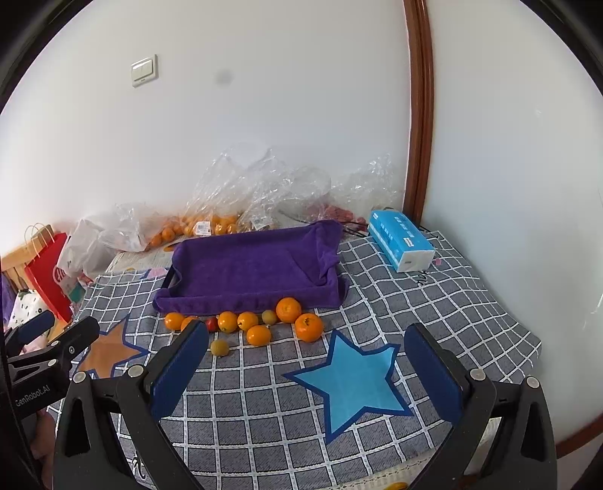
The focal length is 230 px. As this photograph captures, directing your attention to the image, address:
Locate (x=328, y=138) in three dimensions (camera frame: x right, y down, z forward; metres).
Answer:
(0.063, -0.329, 0.587)

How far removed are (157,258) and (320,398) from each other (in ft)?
1.667

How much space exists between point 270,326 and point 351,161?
20.27 inches

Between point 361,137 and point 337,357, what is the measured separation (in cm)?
57.8

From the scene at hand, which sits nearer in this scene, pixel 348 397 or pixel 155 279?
pixel 348 397

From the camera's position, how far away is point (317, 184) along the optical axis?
0.506 metres

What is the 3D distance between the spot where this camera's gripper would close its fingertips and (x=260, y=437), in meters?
0.203

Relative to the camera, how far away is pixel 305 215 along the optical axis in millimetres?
562

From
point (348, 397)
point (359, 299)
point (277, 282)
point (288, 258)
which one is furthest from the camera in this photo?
point (288, 258)

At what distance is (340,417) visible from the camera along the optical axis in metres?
0.231

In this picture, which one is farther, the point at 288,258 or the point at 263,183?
the point at 263,183

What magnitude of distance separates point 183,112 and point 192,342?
0.642 metres

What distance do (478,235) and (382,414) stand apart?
0.470m

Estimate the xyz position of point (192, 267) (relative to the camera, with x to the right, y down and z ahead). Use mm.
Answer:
(-252, 23, 472)

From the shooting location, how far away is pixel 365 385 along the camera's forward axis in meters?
0.263

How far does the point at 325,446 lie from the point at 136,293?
464mm

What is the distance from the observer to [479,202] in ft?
1.423

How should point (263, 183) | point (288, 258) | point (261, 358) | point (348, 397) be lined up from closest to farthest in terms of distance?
point (348, 397) < point (261, 358) < point (288, 258) < point (263, 183)

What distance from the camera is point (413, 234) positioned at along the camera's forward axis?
1.445ft

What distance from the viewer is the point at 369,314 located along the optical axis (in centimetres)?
34.7

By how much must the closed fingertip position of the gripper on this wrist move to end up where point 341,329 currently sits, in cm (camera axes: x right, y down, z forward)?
(5.3, 7.5, 20.9)

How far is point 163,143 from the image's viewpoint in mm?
512

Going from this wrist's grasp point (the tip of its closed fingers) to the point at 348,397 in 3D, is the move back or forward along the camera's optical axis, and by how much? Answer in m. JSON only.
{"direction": "forward", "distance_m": 0.122}

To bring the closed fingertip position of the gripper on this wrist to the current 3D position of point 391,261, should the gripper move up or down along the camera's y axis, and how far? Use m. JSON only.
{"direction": "up", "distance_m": 0.026}

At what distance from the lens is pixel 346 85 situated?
502 millimetres

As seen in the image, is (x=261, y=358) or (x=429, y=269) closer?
(x=261, y=358)

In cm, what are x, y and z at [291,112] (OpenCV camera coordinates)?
(-3.7, -38.3, 53.3)
